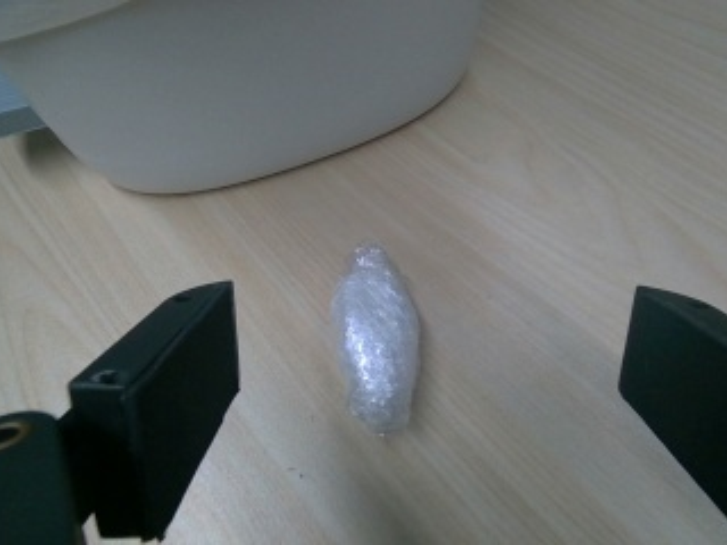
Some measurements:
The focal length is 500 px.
The spot at pixel (410, 132) appears at a camera distance of 203 mm.
Of the spot at pixel (364, 478) and the spot at pixel (694, 98), the more remote from the camera is the spot at pixel (694, 98).
From the lens, the spot at pixel (598, 325) is about 151 mm away.
The offset in depth of the spot at pixel (691, 200) relative to the spot at pixel (73, 48) is 36 mm.
